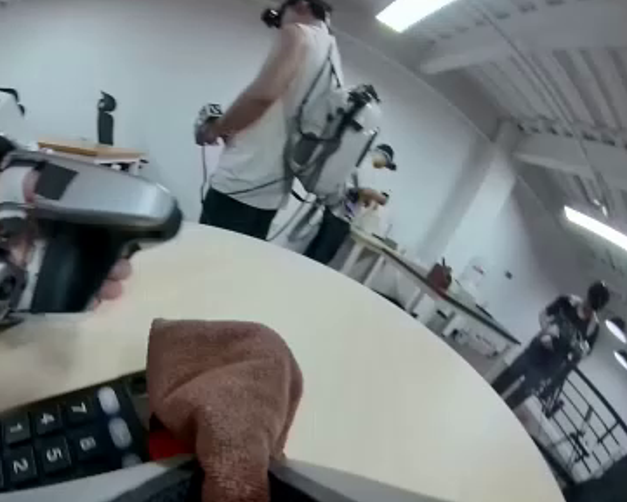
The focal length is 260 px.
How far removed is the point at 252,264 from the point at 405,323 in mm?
355

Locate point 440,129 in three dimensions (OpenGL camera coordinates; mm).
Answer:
(1602, 1543, -3336)

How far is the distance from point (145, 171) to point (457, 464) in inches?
136.32

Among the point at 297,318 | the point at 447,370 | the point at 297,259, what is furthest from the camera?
the point at 297,259

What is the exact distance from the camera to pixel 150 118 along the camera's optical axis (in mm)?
2564

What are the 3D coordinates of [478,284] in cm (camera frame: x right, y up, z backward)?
(248.6, -36.4, -387.0)

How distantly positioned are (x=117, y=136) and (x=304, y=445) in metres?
3.538

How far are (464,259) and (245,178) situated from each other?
3636 millimetres

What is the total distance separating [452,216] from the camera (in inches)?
142.92

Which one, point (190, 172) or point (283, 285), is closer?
point (283, 285)

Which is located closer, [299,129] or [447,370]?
[447,370]

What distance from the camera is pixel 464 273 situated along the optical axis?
12.864 feet

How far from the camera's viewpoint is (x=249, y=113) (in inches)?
35.28

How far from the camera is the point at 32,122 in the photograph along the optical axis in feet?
6.897

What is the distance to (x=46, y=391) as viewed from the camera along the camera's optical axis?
0.091 meters

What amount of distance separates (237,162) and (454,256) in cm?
347.3

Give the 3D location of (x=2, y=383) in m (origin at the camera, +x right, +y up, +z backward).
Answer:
(-0.189, -0.068, -0.074)

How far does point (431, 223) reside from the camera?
3.743 m

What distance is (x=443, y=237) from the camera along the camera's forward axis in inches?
143.23

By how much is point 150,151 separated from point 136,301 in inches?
125.29

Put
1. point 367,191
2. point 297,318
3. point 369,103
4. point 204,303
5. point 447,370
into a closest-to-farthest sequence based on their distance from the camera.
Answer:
point 204,303
point 297,318
point 447,370
point 369,103
point 367,191

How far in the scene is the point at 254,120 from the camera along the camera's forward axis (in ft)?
3.032

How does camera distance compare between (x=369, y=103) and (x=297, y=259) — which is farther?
(x=369, y=103)
